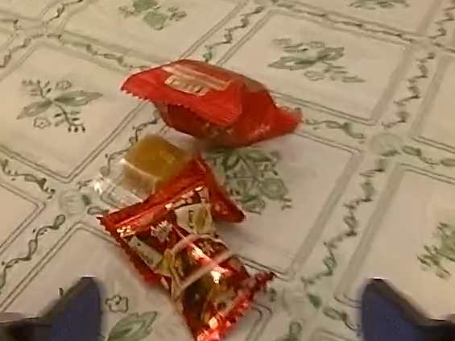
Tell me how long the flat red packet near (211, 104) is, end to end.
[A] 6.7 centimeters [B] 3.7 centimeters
A
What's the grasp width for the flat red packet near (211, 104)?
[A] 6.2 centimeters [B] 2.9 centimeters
B
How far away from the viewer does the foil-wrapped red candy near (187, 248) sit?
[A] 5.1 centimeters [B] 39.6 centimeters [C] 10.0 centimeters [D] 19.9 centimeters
D
